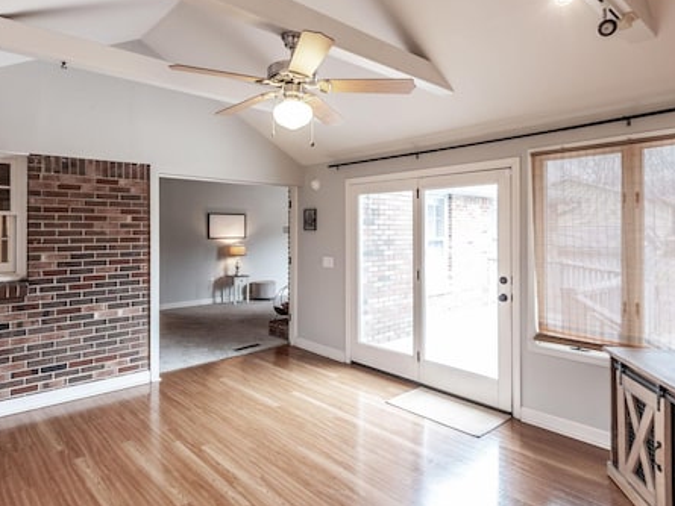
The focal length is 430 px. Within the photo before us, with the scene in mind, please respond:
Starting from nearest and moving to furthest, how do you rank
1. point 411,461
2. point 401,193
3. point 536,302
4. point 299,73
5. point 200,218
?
1. point 299,73
2. point 411,461
3. point 536,302
4. point 401,193
5. point 200,218

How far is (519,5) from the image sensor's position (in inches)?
93.1

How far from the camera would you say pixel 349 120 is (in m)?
4.07

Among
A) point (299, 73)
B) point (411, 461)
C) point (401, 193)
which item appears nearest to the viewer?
point (299, 73)

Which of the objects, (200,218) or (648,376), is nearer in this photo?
(648,376)

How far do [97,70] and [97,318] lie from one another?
2.24m

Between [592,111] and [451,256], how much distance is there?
1.61 metres

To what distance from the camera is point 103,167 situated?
378 centimetres

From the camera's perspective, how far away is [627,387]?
103 inches

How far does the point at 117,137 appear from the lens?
12.6ft

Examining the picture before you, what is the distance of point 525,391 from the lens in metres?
3.57

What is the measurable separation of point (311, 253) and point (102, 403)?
274cm

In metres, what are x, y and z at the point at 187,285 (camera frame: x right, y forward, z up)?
(-3.00, 8.32, -0.63)

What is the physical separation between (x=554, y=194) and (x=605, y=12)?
1551 millimetres

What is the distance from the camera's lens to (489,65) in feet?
9.48

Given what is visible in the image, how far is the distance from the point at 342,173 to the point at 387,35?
221cm

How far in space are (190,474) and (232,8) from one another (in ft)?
8.60

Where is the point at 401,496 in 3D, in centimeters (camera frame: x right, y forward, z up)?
(35, 254, -137)

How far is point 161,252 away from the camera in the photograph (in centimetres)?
796

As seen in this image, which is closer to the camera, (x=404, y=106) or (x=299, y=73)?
(x=299, y=73)

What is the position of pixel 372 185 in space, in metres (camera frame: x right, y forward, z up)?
(0.36, 4.61, 0.73)

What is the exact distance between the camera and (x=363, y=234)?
4789mm
